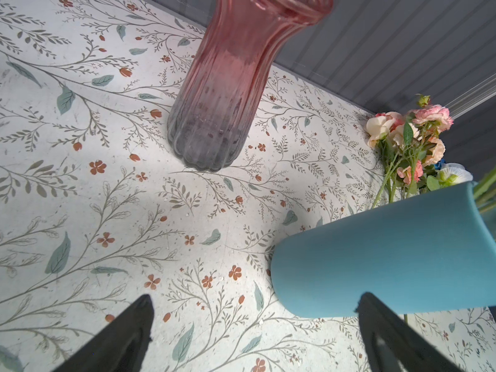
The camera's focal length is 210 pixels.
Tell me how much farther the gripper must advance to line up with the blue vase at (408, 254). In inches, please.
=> About 1.7 in.
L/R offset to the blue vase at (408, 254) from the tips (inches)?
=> 4.1 in right.
